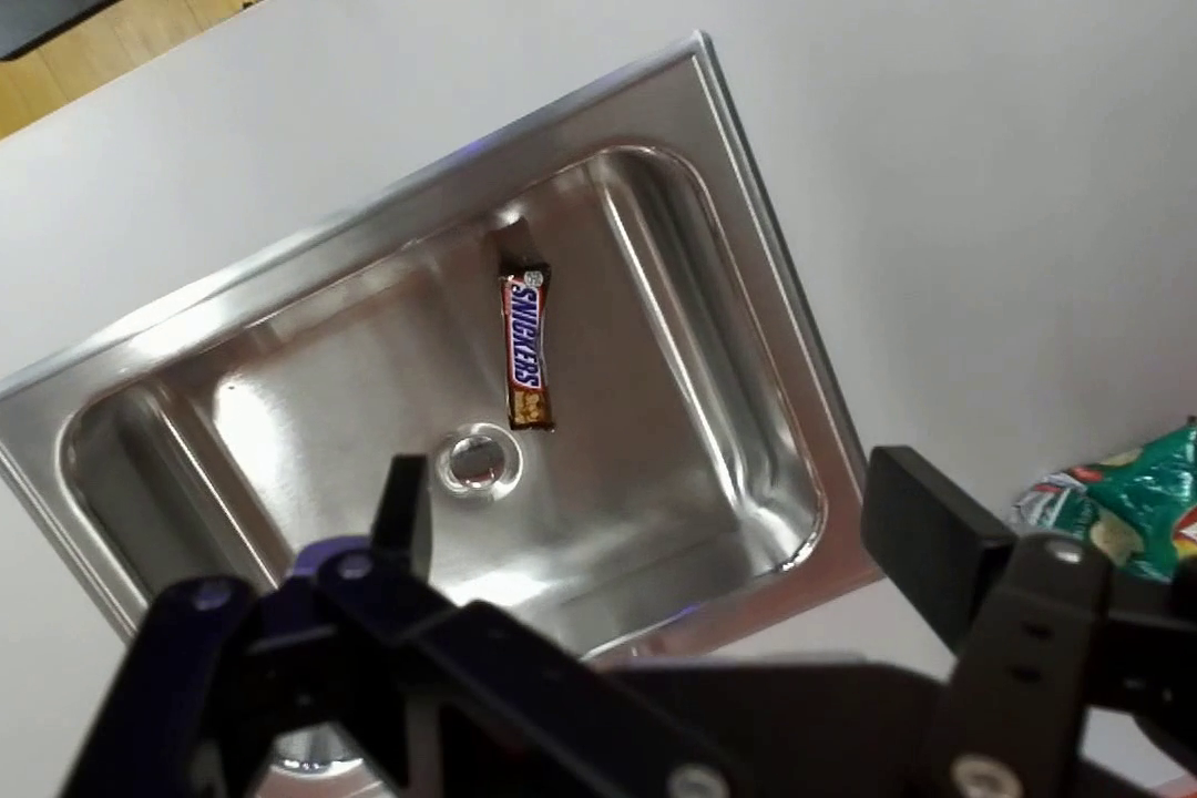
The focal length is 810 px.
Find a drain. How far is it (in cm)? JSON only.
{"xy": [480, 456], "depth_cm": 61.9}
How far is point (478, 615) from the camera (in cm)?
9.8
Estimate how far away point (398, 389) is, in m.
0.60
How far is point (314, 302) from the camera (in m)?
0.58
